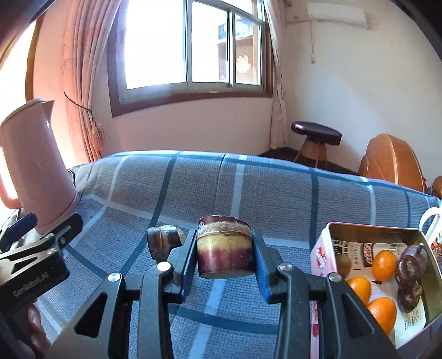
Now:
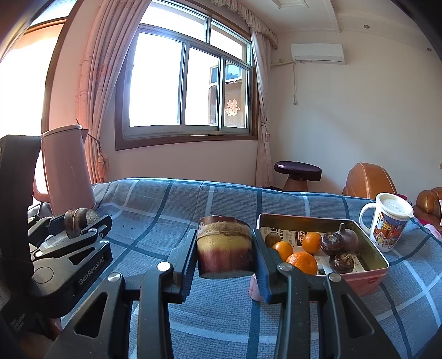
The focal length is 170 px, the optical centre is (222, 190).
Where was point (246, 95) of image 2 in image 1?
[259, 50]
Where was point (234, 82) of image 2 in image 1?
[245, 38]
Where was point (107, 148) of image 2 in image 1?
[101, 116]
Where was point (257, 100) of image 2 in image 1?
[271, 57]
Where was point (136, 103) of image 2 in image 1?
[133, 63]
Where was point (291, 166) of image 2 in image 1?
[309, 128]
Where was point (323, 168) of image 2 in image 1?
[343, 133]
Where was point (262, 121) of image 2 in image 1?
[277, 78]
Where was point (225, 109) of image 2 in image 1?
[235, 65]
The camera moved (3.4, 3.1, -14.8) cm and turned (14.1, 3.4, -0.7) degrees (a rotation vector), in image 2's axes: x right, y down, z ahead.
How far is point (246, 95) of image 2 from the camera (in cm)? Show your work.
Match in image 1: (259, 50)
Lens distortion: too large to triangulate
Estimated depth ~ 202.2 cm
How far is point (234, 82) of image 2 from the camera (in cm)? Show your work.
Match in image 1: (245, 38)
Lens distortion: too large to triangulate
Estimated depth ~ 185.2 cm
